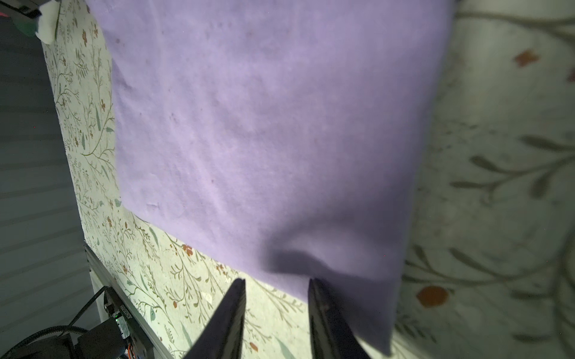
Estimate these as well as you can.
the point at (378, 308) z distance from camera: 8.3 cm
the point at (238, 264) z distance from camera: 12.5 cm
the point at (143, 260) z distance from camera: 26.6 cm
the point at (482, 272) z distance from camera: 6.5 cm
